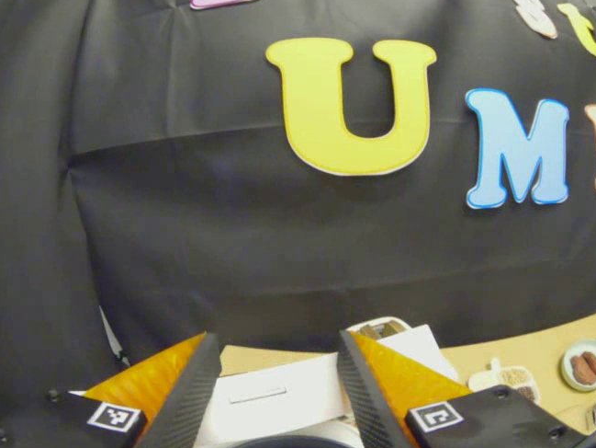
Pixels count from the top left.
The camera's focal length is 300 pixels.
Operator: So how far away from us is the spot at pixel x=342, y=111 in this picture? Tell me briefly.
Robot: Somewhere near 0.495 meters.
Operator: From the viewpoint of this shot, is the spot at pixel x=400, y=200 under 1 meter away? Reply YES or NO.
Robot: YES.
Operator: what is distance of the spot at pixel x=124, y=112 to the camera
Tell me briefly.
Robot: About 0.491 meters from the camera.
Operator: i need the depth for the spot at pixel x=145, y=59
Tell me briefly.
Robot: It's 0.466 meters away.
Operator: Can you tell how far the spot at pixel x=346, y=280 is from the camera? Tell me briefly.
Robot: 0.590 meters or so.
